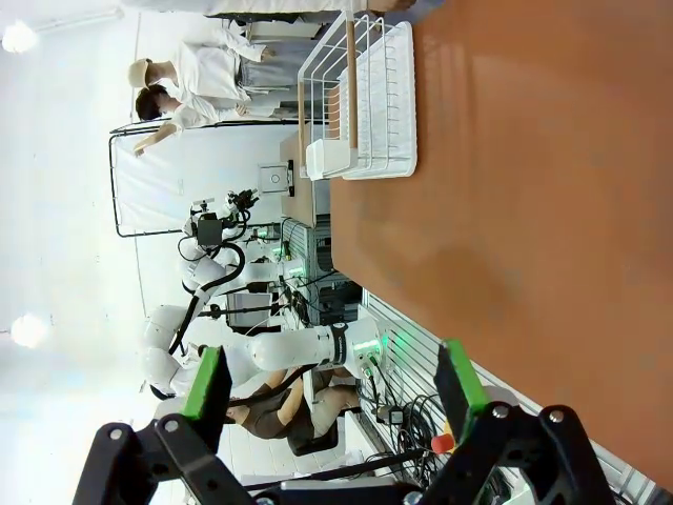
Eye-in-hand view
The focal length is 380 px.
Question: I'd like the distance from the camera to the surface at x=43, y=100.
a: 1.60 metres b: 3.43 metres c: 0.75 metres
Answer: b

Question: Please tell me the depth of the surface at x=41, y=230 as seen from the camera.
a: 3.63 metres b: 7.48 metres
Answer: a

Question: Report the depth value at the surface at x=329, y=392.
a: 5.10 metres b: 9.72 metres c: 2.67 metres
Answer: c

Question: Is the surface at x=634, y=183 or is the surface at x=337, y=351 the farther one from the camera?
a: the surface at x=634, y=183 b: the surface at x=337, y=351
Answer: b

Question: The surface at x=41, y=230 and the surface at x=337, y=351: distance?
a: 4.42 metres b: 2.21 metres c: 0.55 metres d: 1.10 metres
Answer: a

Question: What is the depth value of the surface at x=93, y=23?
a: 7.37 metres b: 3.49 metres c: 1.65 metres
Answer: b

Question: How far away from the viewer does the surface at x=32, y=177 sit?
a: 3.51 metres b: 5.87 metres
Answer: a

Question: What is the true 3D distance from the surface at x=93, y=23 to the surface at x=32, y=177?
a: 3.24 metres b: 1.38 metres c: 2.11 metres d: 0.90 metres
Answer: c

